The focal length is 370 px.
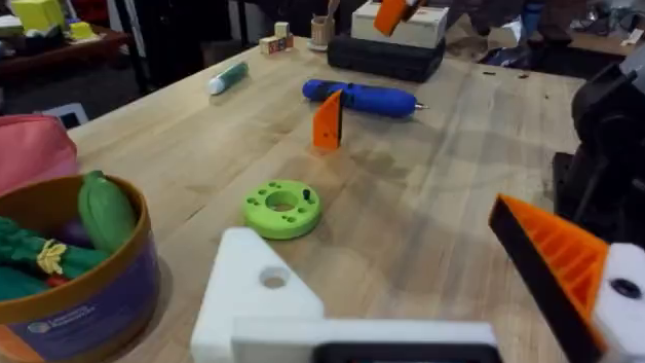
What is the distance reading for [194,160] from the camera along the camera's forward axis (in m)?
0.528

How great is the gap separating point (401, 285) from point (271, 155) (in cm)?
27.6

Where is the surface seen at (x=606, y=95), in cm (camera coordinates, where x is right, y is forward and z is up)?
(26.9, 35.6, 8.2)

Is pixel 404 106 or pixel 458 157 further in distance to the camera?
pixel 404 106

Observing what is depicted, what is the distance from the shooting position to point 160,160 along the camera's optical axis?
0.527 m

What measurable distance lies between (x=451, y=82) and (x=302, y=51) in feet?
1.255

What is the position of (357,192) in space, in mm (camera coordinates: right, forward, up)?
(45, 475, -14)

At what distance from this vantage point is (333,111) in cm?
53.4

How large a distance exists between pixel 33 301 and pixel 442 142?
1.723ft

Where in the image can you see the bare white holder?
[257,296]

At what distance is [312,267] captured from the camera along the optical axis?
372 mm

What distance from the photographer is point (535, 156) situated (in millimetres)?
552

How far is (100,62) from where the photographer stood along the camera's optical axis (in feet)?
11.801

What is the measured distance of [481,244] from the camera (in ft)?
1.322

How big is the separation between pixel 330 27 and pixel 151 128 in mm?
551

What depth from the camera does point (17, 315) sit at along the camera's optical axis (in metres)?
0.224

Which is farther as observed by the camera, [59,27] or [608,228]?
[59,27]

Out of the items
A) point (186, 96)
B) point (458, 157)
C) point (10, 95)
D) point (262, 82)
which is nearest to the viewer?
point (458, 157)
